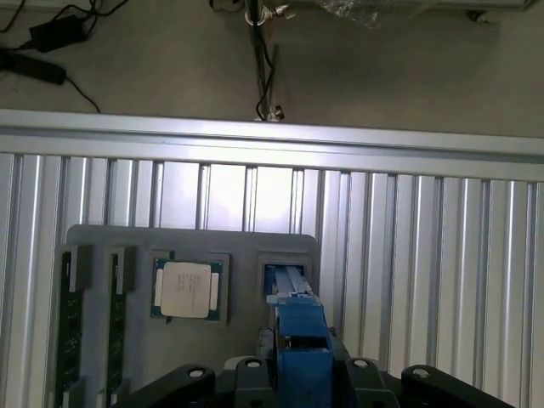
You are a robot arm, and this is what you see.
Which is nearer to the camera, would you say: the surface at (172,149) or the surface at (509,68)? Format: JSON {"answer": "surface at (172,149)"}
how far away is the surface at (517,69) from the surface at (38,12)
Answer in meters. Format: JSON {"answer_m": 1.650}
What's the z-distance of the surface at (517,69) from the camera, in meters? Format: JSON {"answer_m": 1.151}
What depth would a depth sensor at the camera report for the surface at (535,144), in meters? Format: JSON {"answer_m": 0.283}
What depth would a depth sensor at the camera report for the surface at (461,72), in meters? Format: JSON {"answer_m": 1.146}
